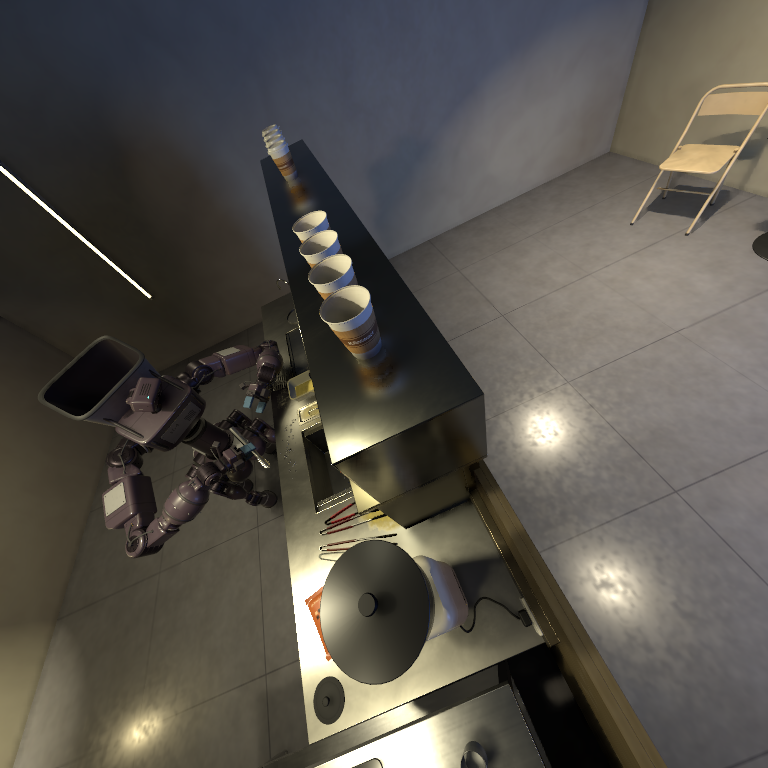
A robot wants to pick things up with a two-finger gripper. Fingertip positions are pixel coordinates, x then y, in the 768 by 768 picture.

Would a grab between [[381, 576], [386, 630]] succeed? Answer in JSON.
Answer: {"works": false, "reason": "slips"}

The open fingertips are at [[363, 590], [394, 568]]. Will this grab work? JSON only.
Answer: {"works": false, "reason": "finger_hits_object"}

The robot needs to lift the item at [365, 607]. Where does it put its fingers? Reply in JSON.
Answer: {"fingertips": [[370, 585], [371, 624]]}

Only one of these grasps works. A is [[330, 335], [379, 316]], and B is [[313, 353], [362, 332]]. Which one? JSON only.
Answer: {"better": "A", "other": "finger_hits_object"}

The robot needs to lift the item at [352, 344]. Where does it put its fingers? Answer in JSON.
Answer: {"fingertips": [[334, 340], [380, 315]]}

